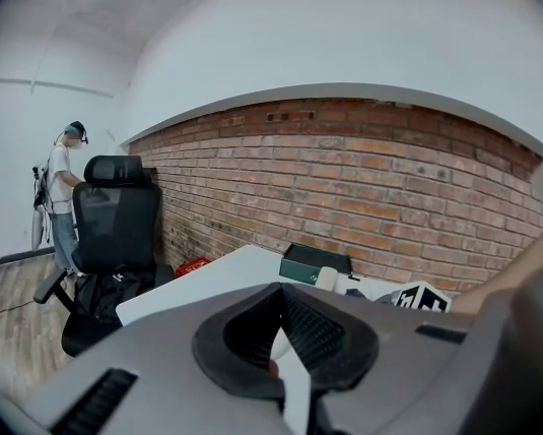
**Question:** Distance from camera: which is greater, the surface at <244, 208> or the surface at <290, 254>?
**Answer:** My answer is the surface at <244, 208>.

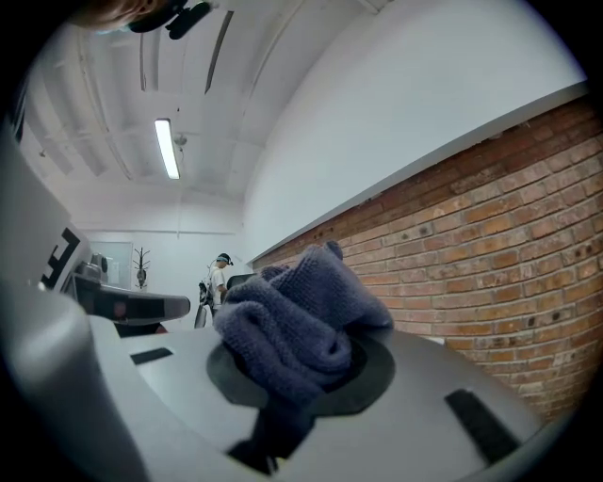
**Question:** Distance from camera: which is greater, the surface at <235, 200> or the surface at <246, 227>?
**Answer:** My answer is the surface at <235, 200>.

